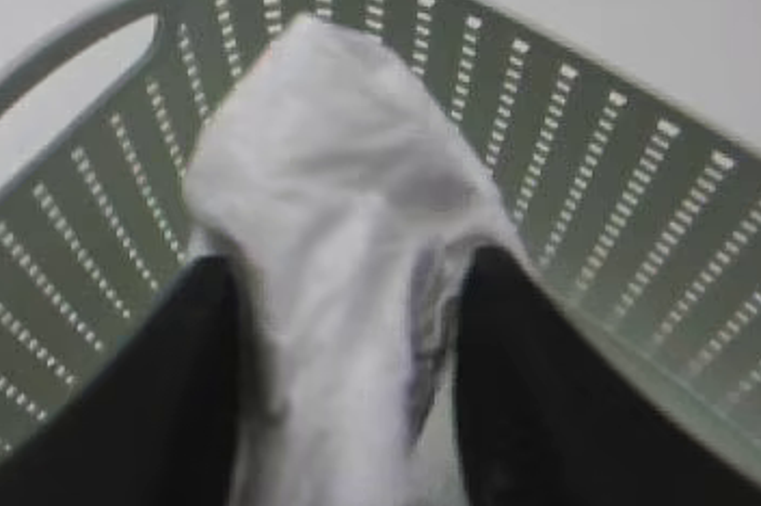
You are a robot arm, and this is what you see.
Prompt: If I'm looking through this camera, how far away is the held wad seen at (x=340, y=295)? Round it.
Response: Maybe 12 centimeters.

